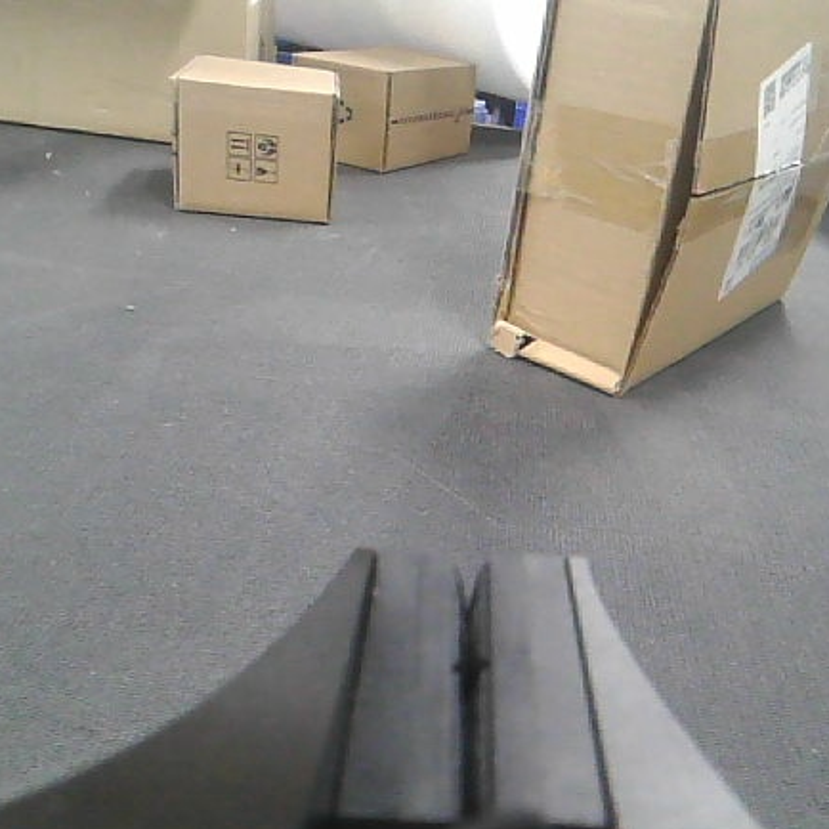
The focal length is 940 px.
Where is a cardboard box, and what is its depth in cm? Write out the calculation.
Position in the image: (255, 123)
Opposite edges: (177, 131), (333, 145)
Size in the image = √((333 − 177)² + (145 − 131)²) = 157 px
True size ≈ 11.8 cm
Distance = focal length × true size ÷ size in the image = 940 × 11.8 ÷ 157 = 70.6 cm
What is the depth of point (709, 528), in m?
0.423
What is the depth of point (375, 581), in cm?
11.5
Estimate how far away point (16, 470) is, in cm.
39.4
